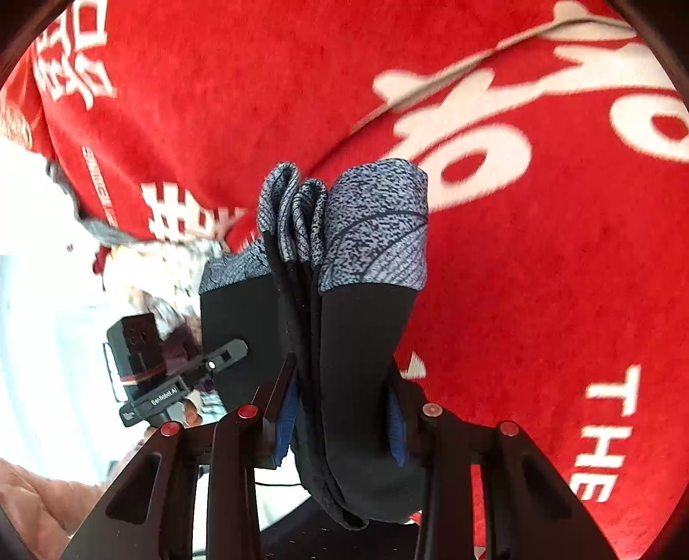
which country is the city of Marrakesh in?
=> Morocco
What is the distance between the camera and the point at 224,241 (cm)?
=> 70.9 centimetres
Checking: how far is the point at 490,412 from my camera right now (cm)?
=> 16.1 centimetres
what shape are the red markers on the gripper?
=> They're small and round, like dots.
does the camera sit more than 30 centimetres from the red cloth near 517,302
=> Nope
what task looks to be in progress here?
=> It looks like fabric is being handled or folded with grippers.
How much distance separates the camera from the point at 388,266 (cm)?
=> 9.4 centimetres
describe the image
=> A black gripper holds a bunched black and speckled grey garment over a red fabric with white lettering, with another handheld device and more cloth on the left.
